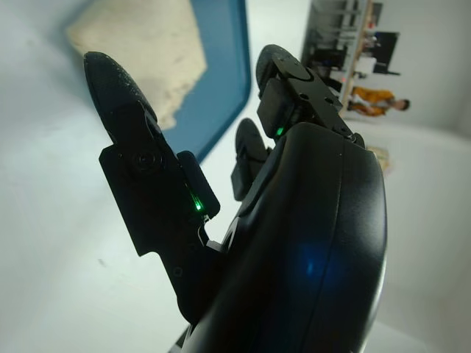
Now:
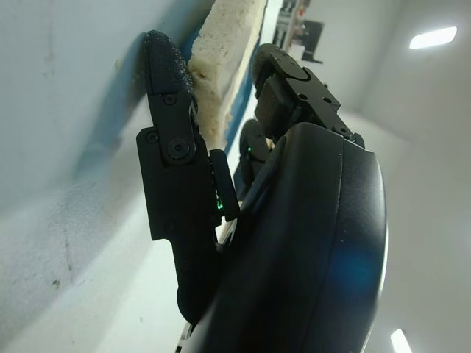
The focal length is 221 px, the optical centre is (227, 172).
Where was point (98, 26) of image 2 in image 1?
[15, 22]
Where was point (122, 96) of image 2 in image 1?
[42, 64]
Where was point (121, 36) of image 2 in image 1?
[36, 27]
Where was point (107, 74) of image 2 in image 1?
[25, 49]
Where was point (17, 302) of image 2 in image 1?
out of view
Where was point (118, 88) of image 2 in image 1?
[37, 58]
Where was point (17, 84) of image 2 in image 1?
out of view
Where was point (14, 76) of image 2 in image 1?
out of view
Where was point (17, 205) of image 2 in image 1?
out of view
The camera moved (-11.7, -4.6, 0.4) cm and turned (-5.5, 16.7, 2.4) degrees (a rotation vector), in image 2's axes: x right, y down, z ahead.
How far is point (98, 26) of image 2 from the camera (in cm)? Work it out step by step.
Match in image 1: (15, 22)
Lens distortion: too large to triangulate
Depth ≈ 7.0 cm
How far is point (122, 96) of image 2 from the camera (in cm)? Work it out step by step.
Match in image 1: (42, 64)
Lens distortion: small
Corrected for the turn = (42, 64) rotated by (5.5, -16.7, -2.4) degrees = (-139, -3)
Parallax in x = -139 - 122 = -261 px
Pixels from centre = -139 - 227 = -366 px
Depth = (focal length × move right - pixels from centre × move ahead) / parallax = (221 × (-11.7) - (-366) × 0.4) / (-261) = (-2585.7 - (-146.4)) / (-261) = -2439.3 / (-261) = 9.3 cm
